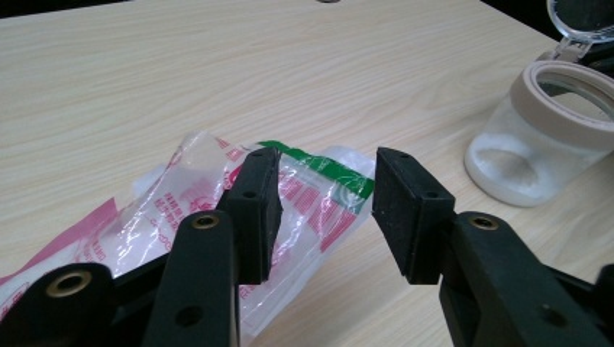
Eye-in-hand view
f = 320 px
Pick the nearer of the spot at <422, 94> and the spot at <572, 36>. The spot at <572, 36>
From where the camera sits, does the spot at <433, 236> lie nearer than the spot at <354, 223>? Yes
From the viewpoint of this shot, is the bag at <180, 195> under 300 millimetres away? Yes
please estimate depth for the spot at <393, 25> 450 millimetres
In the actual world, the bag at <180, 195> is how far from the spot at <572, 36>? 332 millimetres
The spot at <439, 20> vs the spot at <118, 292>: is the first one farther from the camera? Yes
